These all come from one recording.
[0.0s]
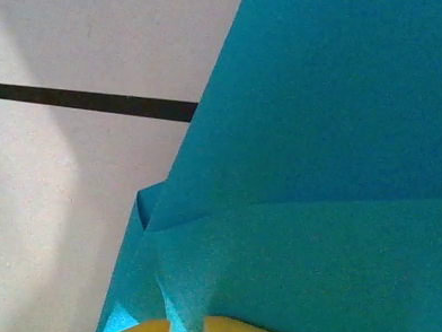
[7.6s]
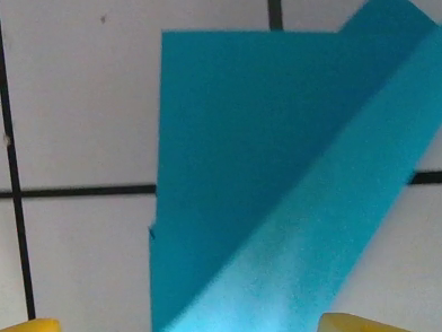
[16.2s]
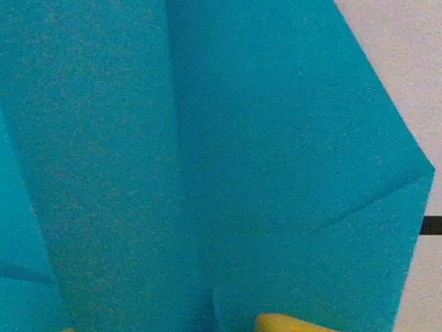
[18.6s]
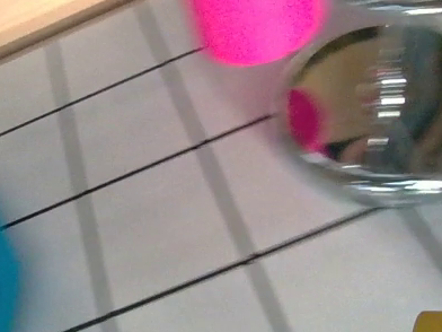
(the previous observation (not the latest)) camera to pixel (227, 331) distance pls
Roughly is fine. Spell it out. Eighty-three millimetres
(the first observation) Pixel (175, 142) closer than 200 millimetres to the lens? Yes
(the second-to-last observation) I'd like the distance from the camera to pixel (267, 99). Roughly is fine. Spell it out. Ninety-four millimetres
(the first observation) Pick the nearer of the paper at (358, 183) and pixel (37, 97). The paper at (358, 183)
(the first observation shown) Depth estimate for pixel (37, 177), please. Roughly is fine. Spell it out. One hundred ten millimetres
